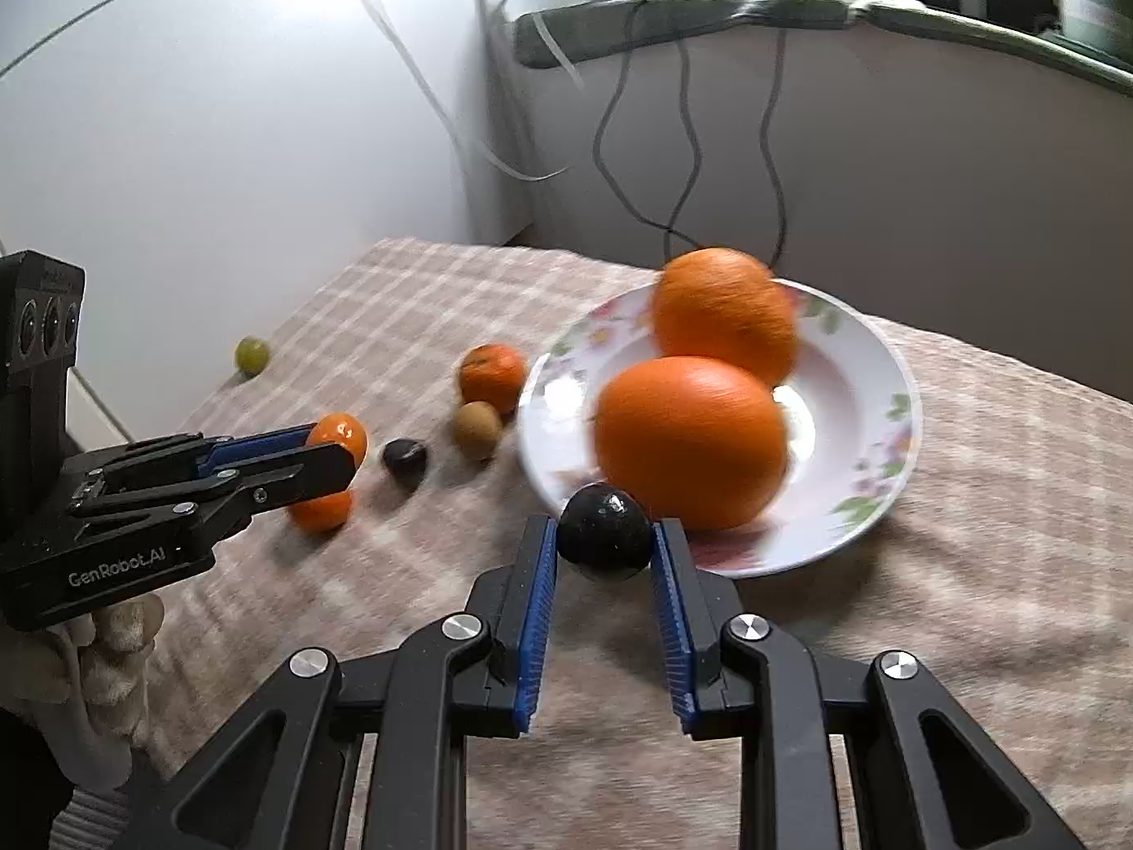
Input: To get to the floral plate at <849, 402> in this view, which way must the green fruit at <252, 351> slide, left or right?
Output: right
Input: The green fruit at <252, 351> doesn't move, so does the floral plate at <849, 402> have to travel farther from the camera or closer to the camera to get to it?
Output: farther
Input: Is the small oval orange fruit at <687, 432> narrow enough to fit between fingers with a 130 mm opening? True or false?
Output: true
